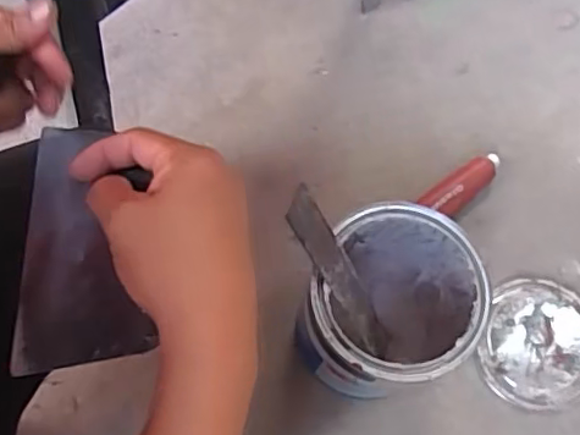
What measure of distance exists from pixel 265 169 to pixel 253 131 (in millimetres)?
62

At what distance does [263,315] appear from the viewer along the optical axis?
0.816 meters

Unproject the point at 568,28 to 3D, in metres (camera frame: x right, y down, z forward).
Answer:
(0.389, -0.264, 0.972)

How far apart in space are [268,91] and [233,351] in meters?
0.646

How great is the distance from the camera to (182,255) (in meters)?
0.310

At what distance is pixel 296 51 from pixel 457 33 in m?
0.229

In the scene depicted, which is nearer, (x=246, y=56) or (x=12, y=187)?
(x=12, y=187)

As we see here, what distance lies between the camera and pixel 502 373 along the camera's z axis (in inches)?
32.00

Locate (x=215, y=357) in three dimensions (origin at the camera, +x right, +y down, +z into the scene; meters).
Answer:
(-0.032, 0.061, 0.300)

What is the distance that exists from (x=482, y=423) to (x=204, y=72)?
0.553m

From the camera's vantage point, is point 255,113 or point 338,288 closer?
point 338,288

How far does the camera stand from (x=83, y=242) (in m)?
0.378

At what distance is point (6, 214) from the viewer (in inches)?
21.39

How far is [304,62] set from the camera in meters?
0.920

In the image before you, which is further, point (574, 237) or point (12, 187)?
point (574, 237)

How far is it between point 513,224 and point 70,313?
64.6 centimetres

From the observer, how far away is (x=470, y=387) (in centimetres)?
80.0

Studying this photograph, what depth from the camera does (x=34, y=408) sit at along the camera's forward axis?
0.764m

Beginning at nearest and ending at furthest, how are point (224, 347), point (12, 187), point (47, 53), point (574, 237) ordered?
point (224, 347) < point (47, 53) < point (12, 187) < point (574, 237)

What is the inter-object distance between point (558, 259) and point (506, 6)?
0.367 meters

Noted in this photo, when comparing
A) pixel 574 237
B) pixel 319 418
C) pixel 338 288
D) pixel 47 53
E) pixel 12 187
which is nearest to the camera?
pixel 47 53

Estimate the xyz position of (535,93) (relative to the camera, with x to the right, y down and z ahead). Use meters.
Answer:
(0.334, -0.169, 0.944)

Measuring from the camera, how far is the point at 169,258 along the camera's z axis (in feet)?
1.020
